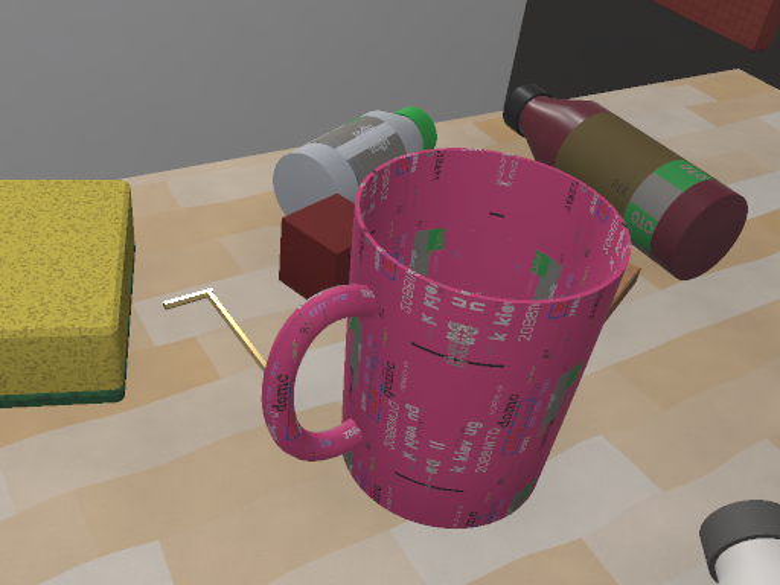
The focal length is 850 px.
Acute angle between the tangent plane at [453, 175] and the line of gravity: 1 degree
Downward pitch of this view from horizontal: 38 degrees
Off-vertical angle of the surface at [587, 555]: 90 degrees
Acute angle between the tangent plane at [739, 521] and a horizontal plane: 37 degrees
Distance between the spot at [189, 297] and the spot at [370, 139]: 12.6 centimetres
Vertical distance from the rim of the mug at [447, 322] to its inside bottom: 10.1 centimetres
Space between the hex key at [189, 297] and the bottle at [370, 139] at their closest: 6.8 centimetres
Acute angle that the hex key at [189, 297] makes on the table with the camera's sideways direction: 56 degrees
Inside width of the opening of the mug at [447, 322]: 8.4 centimetres
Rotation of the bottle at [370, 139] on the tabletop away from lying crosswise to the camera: 55 degrees
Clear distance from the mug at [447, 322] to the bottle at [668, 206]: 12.4 centimetres
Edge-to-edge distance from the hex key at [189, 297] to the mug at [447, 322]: 3.5 centimetres
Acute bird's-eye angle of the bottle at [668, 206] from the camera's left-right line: 59 degrees
